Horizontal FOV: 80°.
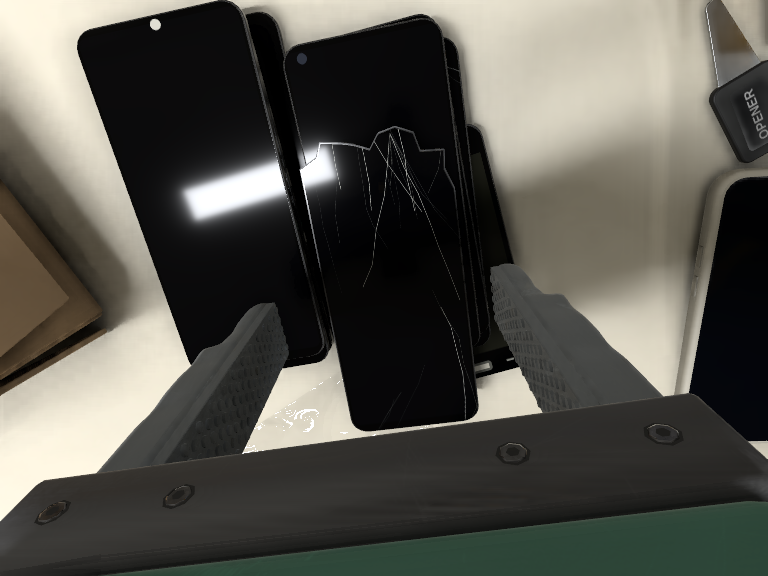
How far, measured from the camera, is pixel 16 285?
0.634 feet

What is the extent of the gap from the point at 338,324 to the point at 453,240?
69 mm

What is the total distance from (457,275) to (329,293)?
0.06m

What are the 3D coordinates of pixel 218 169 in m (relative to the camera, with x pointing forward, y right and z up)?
(0.201, -0.073, 0.052)

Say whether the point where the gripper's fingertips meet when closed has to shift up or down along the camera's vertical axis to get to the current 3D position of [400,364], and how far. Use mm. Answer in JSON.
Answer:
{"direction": "down", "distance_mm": 29}

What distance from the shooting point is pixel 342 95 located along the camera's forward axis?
0.20 m

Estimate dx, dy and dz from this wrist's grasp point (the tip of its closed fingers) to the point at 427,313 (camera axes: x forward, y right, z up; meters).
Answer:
(0.036, 0.020, -0.003)

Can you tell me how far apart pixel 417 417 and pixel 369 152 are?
13.7cm

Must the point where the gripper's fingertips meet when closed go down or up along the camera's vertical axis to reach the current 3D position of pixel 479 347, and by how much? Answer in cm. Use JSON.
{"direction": "down", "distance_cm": 2.3}

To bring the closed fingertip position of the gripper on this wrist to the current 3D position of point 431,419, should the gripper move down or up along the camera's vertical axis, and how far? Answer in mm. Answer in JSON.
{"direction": "down", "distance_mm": 60}

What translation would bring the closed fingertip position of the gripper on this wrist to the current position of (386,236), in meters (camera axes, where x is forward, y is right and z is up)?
(0.024, 0.000, 0.033)

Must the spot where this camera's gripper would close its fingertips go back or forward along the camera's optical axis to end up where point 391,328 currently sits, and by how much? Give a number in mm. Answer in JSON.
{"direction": "forward", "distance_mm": 39}

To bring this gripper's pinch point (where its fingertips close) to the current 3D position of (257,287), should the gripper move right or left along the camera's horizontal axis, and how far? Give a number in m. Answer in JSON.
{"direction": "left", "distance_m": 0.061}

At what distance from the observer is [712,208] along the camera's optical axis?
22.2 centimetres

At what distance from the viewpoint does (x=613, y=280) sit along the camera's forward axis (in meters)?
0.24

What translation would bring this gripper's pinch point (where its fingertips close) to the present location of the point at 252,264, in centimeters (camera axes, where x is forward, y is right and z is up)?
(3.0, -6.3, 2.1)

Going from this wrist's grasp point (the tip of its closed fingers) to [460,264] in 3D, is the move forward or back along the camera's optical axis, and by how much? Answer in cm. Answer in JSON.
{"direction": "forward", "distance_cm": 2.7}

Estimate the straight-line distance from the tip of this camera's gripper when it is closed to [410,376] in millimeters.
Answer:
61

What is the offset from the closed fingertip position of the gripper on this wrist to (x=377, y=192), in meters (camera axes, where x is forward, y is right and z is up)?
(0.017, -0.004, 0.052)

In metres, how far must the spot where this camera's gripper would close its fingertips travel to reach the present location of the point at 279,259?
0.06
